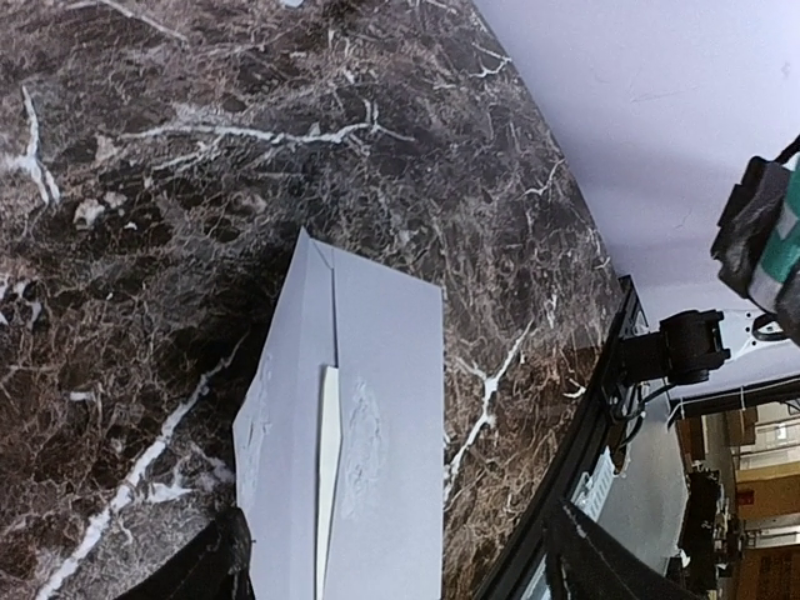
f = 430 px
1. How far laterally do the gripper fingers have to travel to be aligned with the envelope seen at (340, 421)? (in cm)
left by 3.0 cm
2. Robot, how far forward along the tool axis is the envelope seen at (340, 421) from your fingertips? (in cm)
around 11.8 cm
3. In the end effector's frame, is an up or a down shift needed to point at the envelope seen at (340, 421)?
down
